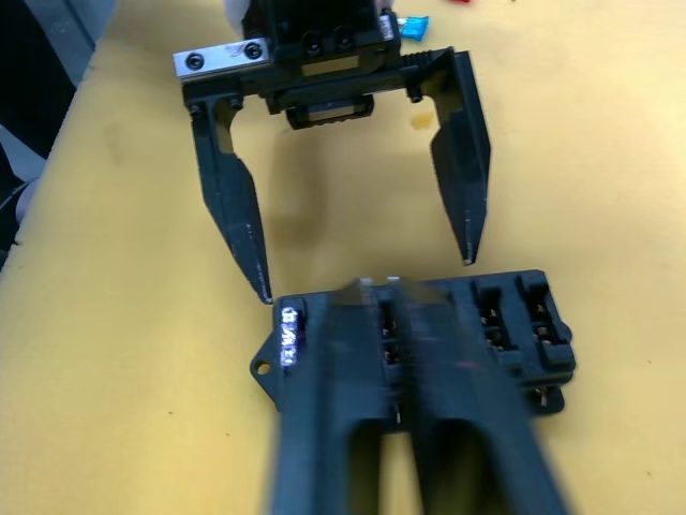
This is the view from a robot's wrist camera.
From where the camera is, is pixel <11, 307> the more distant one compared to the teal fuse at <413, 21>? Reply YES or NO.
NO

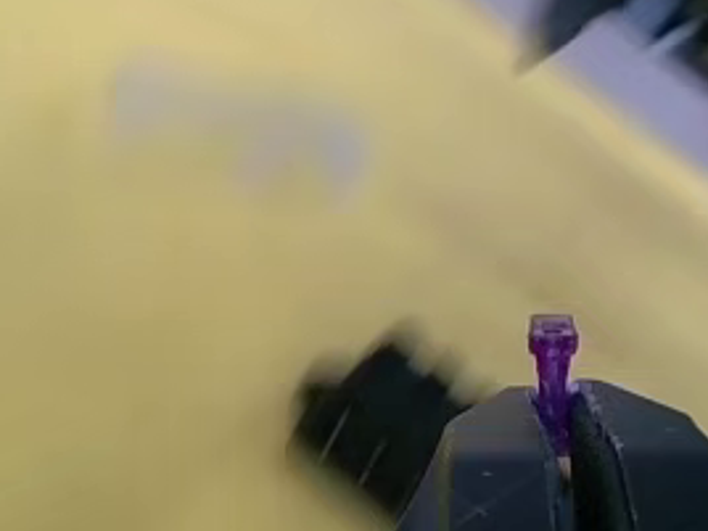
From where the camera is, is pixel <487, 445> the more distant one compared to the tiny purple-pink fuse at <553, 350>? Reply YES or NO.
NO

